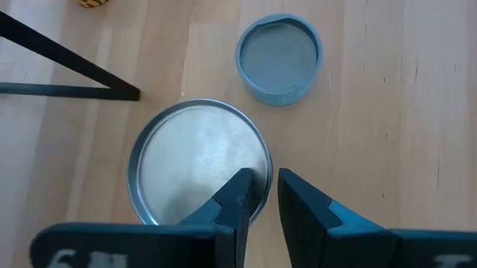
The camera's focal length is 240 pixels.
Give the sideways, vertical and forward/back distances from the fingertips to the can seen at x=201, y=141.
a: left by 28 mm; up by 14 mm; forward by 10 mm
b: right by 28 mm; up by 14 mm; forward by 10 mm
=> a
